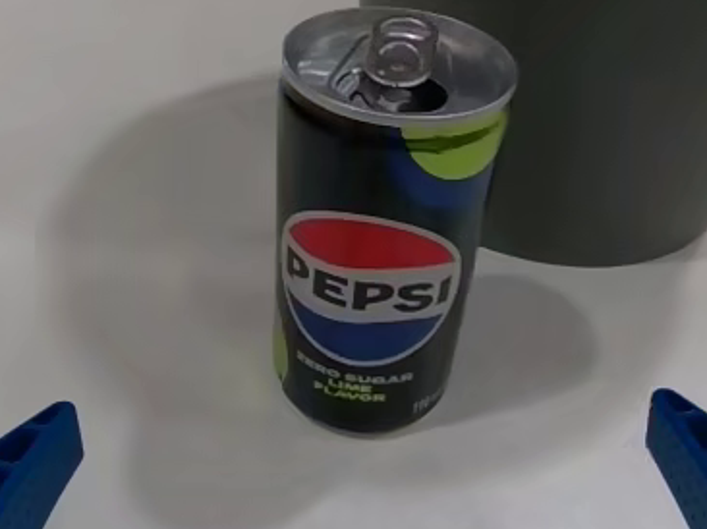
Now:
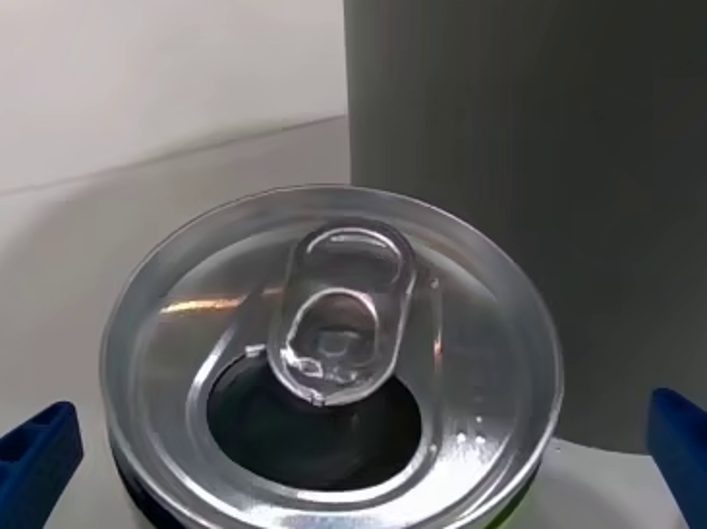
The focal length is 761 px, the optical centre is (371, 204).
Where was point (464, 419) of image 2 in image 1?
[468, 93]
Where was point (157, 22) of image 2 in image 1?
[186, 3]
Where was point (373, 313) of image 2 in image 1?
[417, 54]
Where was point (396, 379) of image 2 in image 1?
[432, 80]
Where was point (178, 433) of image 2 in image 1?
[328, 92]
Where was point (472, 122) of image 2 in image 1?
[455, 9]
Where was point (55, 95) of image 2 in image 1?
[115, 52]
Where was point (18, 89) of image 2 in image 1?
[84, 48]
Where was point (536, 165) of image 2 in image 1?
[497, 33]
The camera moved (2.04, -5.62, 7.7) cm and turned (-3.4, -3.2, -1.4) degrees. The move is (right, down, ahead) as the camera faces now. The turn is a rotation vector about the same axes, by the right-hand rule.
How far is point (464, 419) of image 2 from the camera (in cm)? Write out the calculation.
Same point in image 1: (468, 93)
Lens distortion: small
With the camera's turn undone = (468, 93) rotated by (3.4, 3.2, 1.4) degrees = (516, 48)
Disparity in y = 48 - 419 = -371 px
Pixels from centre = 48 - 204 = -156 px
Depth = (focal length * move down - pixels from centre * move ahead) / disparity = (761 * (-5.62) - (-156) * 7.7) / (-371) = (-4276.82 - (-1201.2)) / (-371) = -3075.62 / (-371) = 8.3 cm
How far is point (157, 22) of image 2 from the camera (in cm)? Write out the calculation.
Same point in image 1: (186, 3)
Lens distortion: small
With the camera's turn undone = (186, 3) rotated by (3.4, 3.2, 1.4) degrees = (233, -47)
Disparity in x = 233 - 157 = 76 px
Pixels from centre = 233 - 371 = -138 px
Depth = (focal length * move right - pixels from centre * move ahead) / disparity = (761 * 2.04 - (-138) * 7.7) / 76 = (1552.44 - (-1062.6)) / 76 = 2615.04 / 76 = 34.4 cm
